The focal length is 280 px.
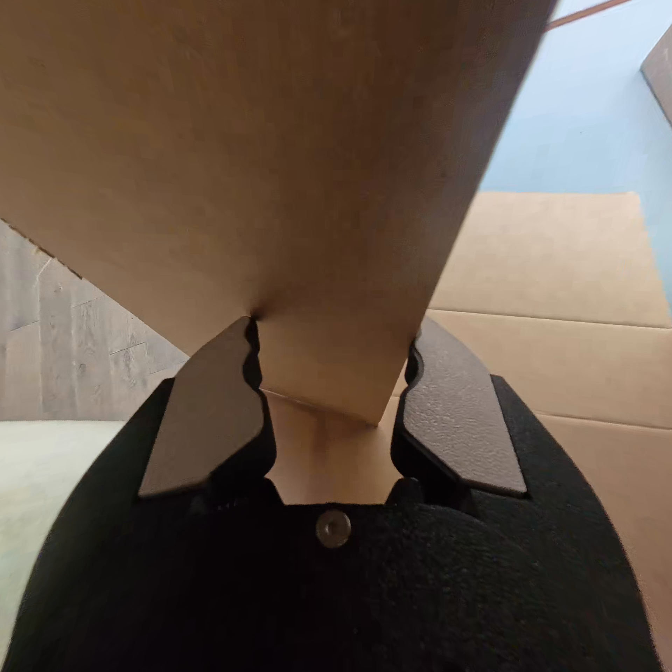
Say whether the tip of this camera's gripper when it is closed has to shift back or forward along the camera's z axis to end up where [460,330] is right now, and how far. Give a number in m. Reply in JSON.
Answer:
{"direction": "forward", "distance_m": 0.168}

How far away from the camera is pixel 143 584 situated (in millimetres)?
43

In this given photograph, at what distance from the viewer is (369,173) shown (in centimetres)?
6.5

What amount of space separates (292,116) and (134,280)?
0.134 meters

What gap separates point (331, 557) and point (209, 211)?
0.099 m

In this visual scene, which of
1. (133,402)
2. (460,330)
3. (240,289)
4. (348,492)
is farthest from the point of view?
(133,402)

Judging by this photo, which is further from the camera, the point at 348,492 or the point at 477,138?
the point at 348,492

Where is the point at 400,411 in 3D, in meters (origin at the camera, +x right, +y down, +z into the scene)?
(0.018, 0.021, 0.077)

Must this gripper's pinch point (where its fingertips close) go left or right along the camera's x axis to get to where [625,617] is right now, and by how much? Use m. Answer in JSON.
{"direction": "right", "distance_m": 0.045}

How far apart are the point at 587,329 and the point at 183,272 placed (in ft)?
1.245

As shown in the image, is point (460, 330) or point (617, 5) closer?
point (460, 330)

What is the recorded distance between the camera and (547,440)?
0.069 meters

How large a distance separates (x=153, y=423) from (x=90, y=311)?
1.658 m

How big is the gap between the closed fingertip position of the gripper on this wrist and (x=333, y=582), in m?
0.111

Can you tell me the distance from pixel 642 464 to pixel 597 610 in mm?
344

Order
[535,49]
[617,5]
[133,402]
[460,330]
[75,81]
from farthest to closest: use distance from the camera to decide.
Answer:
[133,402], [617,5], [460,330], [75,81], [535,49]

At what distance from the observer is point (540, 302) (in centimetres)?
31.2

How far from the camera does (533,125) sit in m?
0.451

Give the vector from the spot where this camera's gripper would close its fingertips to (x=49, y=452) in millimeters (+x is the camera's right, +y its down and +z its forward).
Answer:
(-435, 186, 285)

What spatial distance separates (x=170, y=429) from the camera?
0.235 ft

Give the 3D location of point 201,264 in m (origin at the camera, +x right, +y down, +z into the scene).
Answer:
(-0.055, -0.029, 0.116)

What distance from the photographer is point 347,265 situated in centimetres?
8.7

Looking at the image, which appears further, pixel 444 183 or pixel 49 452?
pixel 49 452

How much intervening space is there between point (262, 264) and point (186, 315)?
0.288 ft

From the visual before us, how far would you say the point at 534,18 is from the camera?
0.133 feet

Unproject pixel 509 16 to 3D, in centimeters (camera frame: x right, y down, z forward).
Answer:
(2.5, -4.6, 4.1)

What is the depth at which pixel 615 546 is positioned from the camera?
51 mm
